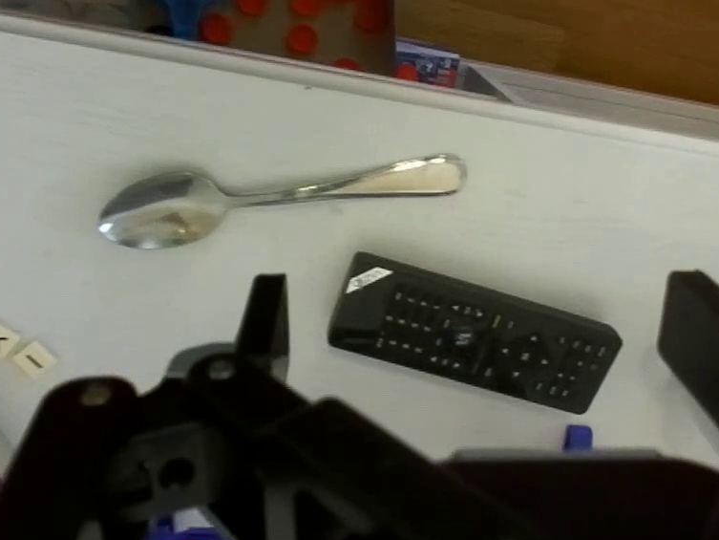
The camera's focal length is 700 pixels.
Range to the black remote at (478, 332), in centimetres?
39.0

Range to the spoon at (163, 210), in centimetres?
36.3

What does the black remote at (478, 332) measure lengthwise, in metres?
0.158

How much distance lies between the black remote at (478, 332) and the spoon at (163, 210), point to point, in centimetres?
18.3

